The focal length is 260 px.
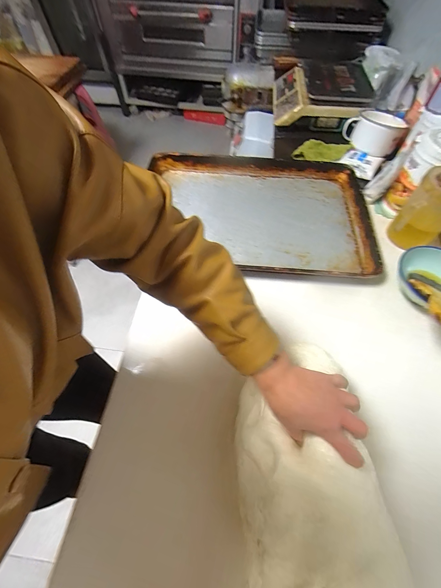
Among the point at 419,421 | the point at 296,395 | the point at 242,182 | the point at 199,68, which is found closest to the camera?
the point at 296,395

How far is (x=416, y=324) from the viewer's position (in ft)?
1.817

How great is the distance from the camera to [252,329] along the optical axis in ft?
0.986

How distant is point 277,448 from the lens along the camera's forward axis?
0.341m

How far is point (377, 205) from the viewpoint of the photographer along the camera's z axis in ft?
2.457

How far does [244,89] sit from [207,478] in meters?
1.626

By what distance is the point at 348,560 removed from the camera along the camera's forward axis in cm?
27.2

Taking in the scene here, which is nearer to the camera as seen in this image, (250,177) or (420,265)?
(420,265)

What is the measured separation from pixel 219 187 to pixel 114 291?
101.2cm

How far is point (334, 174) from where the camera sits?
2.573ft

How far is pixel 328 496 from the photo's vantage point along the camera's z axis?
0.976 feet

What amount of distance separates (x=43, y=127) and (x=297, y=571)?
0.488m

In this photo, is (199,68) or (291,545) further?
(199,68)

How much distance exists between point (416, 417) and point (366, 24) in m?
1.400

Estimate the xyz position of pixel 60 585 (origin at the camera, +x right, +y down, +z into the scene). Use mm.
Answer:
(-222, 403, 355)

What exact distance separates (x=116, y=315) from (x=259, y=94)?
1.433 meters

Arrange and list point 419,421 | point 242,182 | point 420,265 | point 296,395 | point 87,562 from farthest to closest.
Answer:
1. point 242,182
2. point 420,265
3. point 419,421
4. point 87,562
5. point 296,395

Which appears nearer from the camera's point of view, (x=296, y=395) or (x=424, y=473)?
(x=296, y=395)

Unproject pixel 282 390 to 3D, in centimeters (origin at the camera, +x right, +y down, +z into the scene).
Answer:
(7.3, 11.3, 30.2)

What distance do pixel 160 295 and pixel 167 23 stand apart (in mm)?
2544

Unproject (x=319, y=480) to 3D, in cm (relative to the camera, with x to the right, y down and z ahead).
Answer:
(11.8, 22.2, 30.5)

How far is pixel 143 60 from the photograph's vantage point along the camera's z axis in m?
2.131

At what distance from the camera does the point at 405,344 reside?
0.536 m
